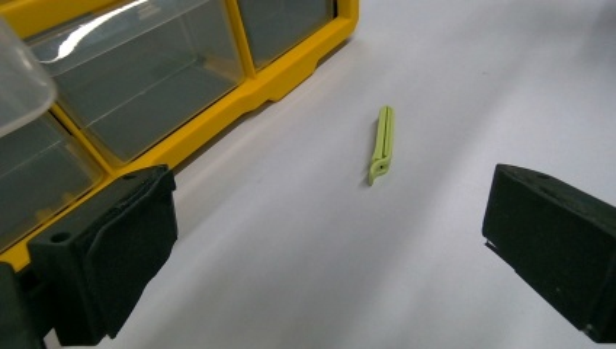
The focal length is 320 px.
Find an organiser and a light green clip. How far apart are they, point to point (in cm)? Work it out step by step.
Organiser: pixel (141, 63), depth ~ 18.0 cm
Light green clip: pixel (384, 149), depth ~ 20.0 cm
Gap across the image ~ 15.2 cm
Depth gap = 20.0 - 18.0 = 2.0 cm
Straight-line distance = sqrt(gap across the image**2 + depth gap**2) = sqrt(15.2**2 + 2.0**2) = 15.3 cm
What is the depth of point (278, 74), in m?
0.248
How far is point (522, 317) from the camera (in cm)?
13.8
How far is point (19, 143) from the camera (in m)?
0.149
